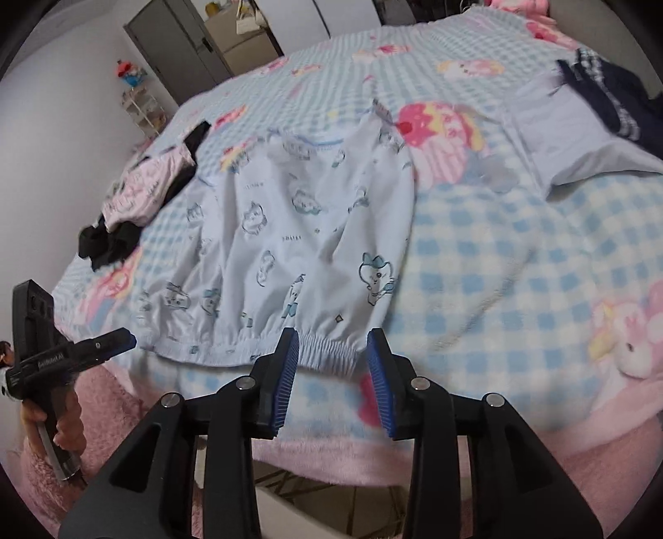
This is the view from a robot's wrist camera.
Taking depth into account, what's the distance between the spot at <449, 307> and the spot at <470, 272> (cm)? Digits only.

3.1

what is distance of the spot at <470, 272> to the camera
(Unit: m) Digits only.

0.163

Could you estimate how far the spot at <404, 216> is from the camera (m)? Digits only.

0.207

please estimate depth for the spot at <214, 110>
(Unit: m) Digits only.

0.781

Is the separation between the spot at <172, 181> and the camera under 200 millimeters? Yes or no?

No

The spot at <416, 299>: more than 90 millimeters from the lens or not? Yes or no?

Yes

